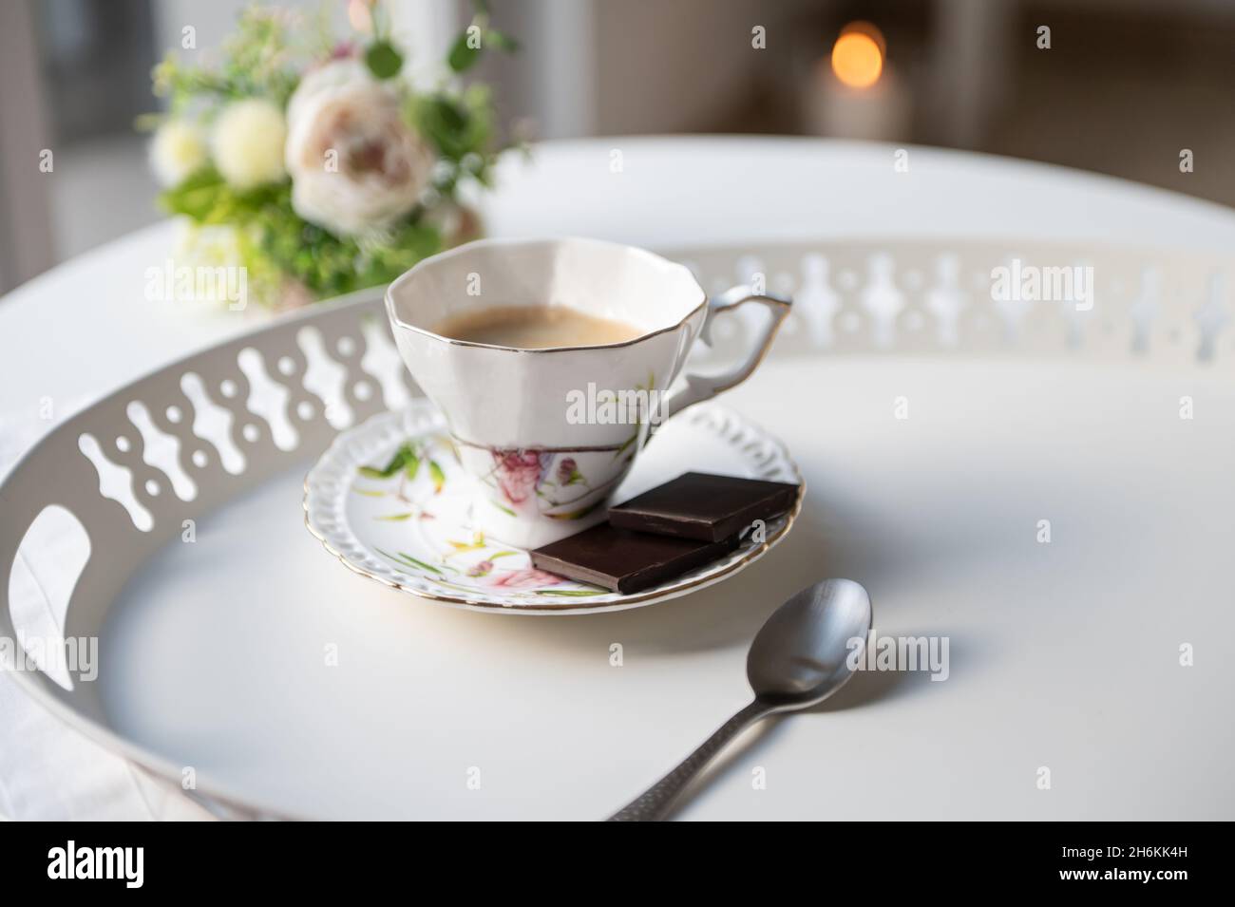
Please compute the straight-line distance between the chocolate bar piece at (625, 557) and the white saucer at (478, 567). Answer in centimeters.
4.5 cm

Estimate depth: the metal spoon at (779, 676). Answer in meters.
0.489 m

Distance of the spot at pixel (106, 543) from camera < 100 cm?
yes

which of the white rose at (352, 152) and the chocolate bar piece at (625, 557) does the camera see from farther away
the white rose

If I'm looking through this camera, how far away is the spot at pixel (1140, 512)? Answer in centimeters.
57.1 cm

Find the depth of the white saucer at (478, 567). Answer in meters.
0.532 m

